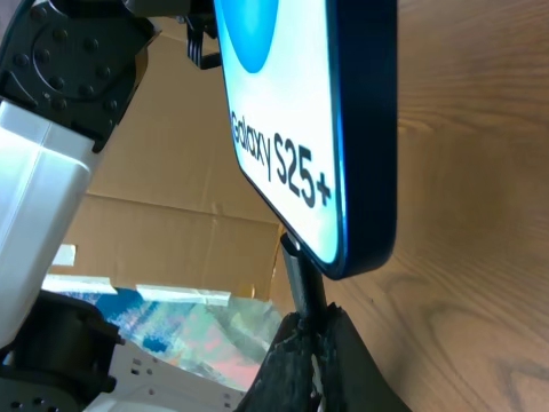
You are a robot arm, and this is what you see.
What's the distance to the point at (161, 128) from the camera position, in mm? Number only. 868
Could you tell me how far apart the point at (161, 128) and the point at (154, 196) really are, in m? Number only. 0.158
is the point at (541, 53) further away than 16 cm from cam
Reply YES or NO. YES
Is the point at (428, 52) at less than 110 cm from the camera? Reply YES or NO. YES
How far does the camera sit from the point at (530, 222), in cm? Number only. 31.1
